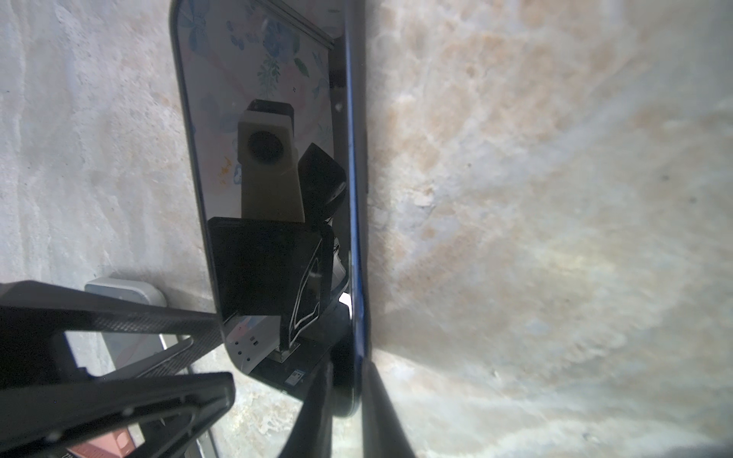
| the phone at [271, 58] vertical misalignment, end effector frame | 9.7 cm up |
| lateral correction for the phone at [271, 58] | left |
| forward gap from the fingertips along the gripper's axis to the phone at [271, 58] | 3.7 cm |
